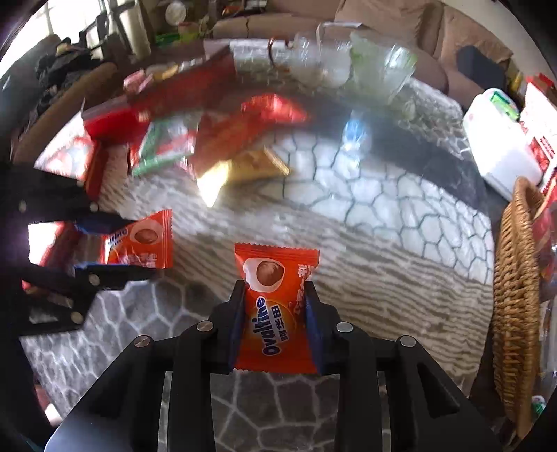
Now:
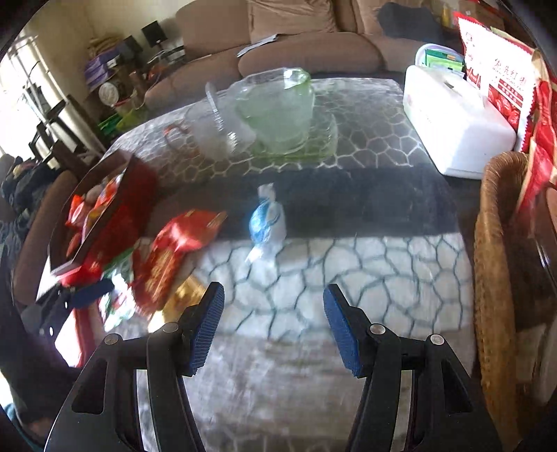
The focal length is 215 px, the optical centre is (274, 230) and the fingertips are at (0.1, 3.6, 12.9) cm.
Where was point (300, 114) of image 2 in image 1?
[398, 78]
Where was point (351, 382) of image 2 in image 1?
[411, 290]
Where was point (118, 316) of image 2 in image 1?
[162, 160]
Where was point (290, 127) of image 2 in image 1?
[388, 82]
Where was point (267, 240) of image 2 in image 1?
[359, 144]
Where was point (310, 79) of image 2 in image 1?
[415, 58]
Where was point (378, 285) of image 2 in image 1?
[435, 218]
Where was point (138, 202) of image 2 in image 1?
[214, 81]
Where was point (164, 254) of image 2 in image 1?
[241, 123]
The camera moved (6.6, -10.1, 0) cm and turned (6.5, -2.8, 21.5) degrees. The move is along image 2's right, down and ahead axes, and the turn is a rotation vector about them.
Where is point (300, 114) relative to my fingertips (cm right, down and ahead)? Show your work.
Same point in image 1: (398, 78)
Lens distortion: too large to triangulate
Estimated depth: about 20.8 cm
Right of the camera: about 2.9 cm
Down from the camera: about -12.6 cm
Offset = (right, down, depth) - fingertips = (2.9, -12.6, 20.8) - (0.1, 3.6, 12.9) = (2.8, -16.2, 7.9) cm
Between the fingers? no
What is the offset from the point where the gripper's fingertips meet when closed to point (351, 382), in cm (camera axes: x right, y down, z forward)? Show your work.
Same point in image 1: (411, 290)
Lens distortion: too large to triangulate
Estimated depth: about 12.9 cm
Right of the camera: about 6.0 cm
Down from the camera: about 12.0 cm
Offset = (right, down, depth) - fingertips = (6.0, 12.0, 12.9) - (0.1, 3.6, 12.9) = (5.9, 8.4, 0.0) cm
Between the fingers? no
